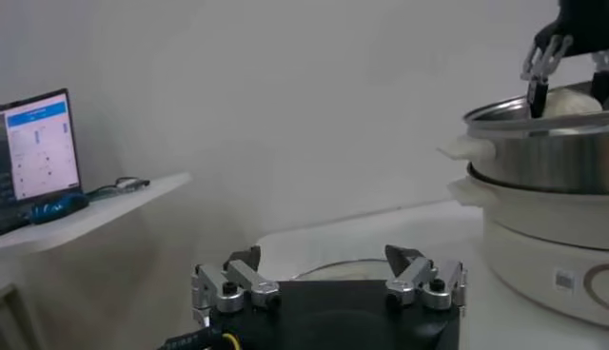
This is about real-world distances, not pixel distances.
How far off is the spot at (379, 118) from the spot at (55, 83)?
Somewhere around 81.1 cm.
am i right that the spot at (140, 194) is further from camera than the spot at (331, 212)
no
Give an estimate of the distance between the spot at (140, 194) and the spot at (141, 282).
approx 46.1 cm
What's the depth of the spot at (55, 83) in this frame?
I'd estimate 78.2 cm.
How far off is the spot at (275, 226) from whoever took this picture?
Its depth is about 79.8 cm.
camera to the spot at (569, 106) distance pls
Depth: 38.3 cm.
Tell me how far into the scene the spot at (141, 282) sits, measured from the camera.
Roughly 88.0 cm.
Tell me how far into the scene the spot at (379, 118) sits, measured from the camera.
It's roughly 71.2 cm from the lens.
